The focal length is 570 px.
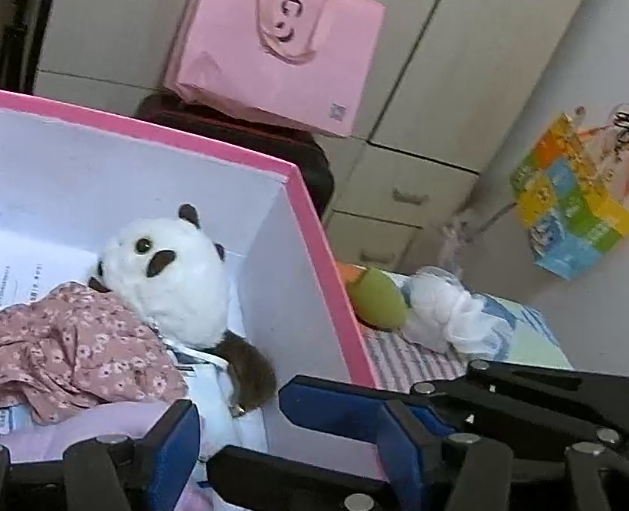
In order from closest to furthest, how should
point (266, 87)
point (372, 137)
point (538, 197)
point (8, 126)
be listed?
1. point (8, 126)
2. point (266, 87)
3. point (538, 197)
4. point (372, 137)

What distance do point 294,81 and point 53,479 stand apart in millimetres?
899

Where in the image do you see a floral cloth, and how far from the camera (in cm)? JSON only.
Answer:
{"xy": [64, 358], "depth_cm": 24.5}

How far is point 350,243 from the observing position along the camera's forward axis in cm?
140.7

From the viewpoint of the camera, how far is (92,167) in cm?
33.7

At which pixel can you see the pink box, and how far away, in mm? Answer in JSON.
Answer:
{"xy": [141, 132], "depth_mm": 332}

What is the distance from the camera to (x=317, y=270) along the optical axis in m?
0.310

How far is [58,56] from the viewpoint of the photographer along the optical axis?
90.0 centimetres

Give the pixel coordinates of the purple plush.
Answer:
(95, 424)

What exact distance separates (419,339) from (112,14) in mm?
777

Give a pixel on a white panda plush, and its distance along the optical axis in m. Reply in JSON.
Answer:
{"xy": [168, 282], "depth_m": 0.311}

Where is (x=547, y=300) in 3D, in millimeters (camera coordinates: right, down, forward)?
(487, 90, 1125)

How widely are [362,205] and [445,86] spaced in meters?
0.340

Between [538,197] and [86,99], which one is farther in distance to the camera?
[538,197]

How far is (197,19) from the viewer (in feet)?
2.749

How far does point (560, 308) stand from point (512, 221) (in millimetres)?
266

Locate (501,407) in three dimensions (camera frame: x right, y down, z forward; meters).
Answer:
(0.060, 0.048, 0.172)

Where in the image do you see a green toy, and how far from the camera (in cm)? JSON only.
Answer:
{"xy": [378, 297], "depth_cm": 45.1}

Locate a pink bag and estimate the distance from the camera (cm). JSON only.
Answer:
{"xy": [279, 52], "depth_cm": 89.9}

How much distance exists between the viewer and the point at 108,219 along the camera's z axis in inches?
14.22

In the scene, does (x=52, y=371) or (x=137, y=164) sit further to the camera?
(x=137, y=164)

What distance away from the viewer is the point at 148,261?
0.309 m

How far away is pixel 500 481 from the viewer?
0.282 feet
